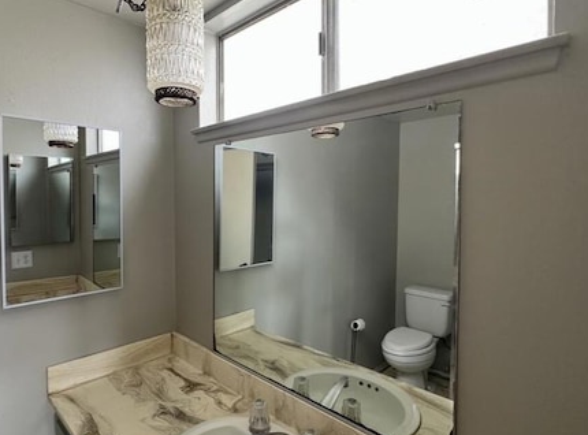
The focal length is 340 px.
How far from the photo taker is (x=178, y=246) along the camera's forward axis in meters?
1.62

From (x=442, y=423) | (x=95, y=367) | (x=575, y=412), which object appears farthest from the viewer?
(x=95, y=367)

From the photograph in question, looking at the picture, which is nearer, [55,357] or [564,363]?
[564,363]

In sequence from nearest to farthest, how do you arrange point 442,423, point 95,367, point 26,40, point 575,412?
point 575,412 → point 442,423 → point 26,40 → point 95,367

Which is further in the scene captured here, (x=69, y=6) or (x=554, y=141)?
(x=69, y=6)

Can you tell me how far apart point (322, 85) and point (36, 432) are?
1.67 metres

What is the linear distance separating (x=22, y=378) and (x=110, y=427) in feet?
1.37

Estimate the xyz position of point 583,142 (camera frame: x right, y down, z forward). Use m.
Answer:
(0.52, -0.14, 0.67)

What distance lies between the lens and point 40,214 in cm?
122

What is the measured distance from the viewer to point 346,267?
1141 mm

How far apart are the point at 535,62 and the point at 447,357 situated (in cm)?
66

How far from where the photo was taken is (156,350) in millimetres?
1588

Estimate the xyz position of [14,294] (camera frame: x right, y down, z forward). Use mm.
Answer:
(-1005, 276, 1146)

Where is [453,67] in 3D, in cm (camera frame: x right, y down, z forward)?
(34, -33, 77)

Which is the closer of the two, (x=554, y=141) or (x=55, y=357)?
(x=554, y=141)

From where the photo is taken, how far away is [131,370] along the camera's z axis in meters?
1.48

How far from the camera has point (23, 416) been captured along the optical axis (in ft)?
3.95

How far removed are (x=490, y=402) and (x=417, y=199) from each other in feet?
1.56

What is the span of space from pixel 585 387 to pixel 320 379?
0.67 meters

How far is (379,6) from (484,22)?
0.33 meters

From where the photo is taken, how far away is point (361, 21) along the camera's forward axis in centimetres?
111

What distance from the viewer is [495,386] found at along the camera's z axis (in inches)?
30.6

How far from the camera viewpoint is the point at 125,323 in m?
1.48
